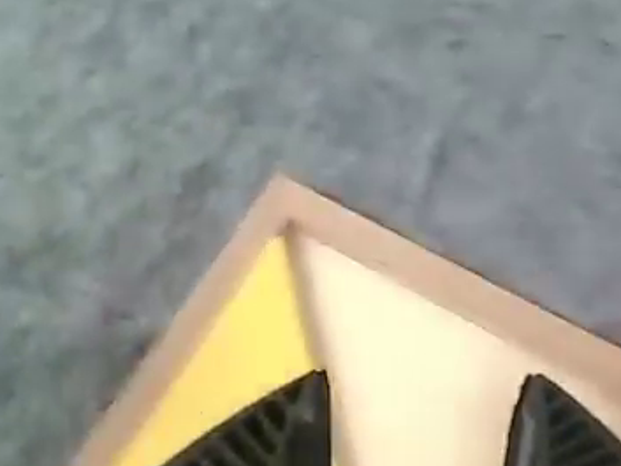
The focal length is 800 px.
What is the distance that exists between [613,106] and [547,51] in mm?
26

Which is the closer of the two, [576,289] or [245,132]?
[576,289]

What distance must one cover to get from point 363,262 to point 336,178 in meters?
0.030

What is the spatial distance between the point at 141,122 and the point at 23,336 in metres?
0.070

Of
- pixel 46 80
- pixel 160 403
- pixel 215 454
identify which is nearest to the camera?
pixel 215 454

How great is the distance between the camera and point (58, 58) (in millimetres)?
256

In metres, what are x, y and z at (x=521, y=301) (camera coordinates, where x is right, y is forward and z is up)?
(0.055, 0.204, -0.018)

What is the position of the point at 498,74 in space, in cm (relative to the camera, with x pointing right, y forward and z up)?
(5.6, 23.6, 4.7)

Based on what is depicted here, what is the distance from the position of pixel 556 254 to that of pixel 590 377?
35 mm

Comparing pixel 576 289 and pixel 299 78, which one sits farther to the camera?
pixel 299 78

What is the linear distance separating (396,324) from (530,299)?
3.6 cm

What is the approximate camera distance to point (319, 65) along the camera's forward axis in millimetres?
244

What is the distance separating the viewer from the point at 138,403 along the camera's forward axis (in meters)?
0.202

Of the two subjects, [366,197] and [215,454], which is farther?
[366,197]

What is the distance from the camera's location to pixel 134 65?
0.825 ft

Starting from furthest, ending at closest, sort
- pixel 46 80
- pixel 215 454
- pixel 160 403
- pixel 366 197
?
1. pixel 46 80
2. pixel 366 197
3. pixel 160 403
4. pixel 215 454

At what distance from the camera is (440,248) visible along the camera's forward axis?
216mm

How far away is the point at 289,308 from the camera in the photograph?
20.9 centimetres

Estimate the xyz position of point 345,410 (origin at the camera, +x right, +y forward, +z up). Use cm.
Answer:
(0.9, 19.9, -4.5)

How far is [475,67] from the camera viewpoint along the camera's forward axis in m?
0.238

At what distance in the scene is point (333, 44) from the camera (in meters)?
0.246

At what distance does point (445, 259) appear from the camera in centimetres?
21.5

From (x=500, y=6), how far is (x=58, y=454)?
179 millimetres
